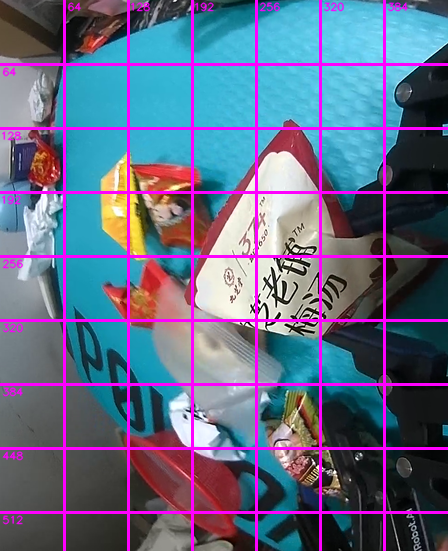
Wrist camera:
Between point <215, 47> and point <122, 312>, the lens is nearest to point <215, 47>.
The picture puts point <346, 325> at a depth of 10.0 centimetres.
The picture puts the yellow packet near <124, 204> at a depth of 18.5 centimetres.
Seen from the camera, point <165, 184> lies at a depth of 15.6 centimetres.
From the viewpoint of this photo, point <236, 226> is 10.8 centimetres away.
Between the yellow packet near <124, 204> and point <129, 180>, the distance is 1.7 centimetres.
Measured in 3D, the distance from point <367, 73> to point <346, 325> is 11.6 centimetres.
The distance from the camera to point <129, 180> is 17.8 centimetres.
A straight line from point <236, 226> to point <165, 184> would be 7.0 centimetres long.
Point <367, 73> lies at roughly 9.5 centimetres from the camera.
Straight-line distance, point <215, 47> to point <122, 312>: 19.0 centimetres.
